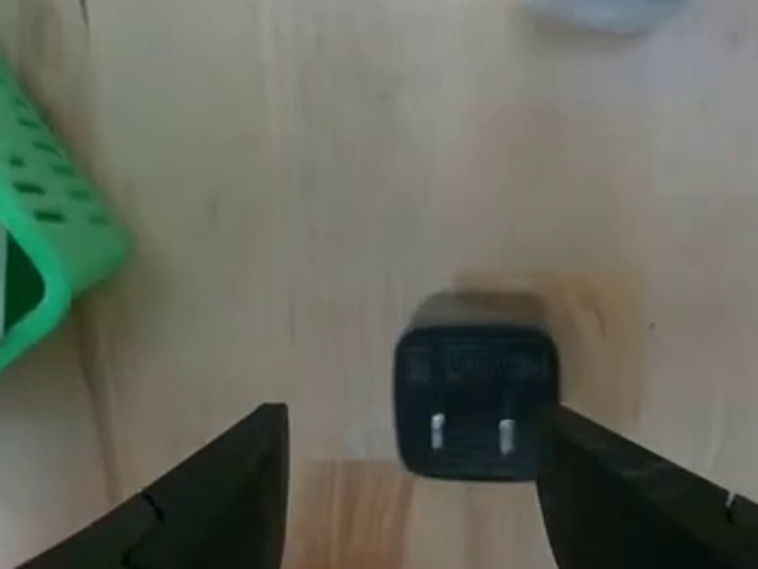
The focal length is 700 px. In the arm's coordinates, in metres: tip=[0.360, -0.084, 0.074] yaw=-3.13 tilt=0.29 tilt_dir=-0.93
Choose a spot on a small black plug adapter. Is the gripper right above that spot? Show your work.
Small black plug adapter: at (475, 403)
Spot straight below the gripper: (439, 360)
Error right in the picture ≈ 0.009 m
Error up in the picture ≈ -0.011 m
Picture right, in the arm's axes = (cos(yaw), sin(yaw)) = (cos(-3.13), sin(-3.13)) = (-1.000, -0.012)
Picture up, in the arm's axes = (-sin(yaw), cos(yaw)) = (0.012, -1.000)
Move = error right * picture right + error up * picture up = 0.009 * (-1.000, -0.012) + (-0.011) * (0.012, -1.000) = (-0.009, 0.011) m
Goal = tip + move = (0.360, -0.084) + (-0.009, 0.011) = (0.351, -0.073) m
Length of the move = sqrt((-0.009)^2 + 0.011^2) = 0.014 m
Lined up (within 0.02 m)? 0.014 < 0.02, so yes
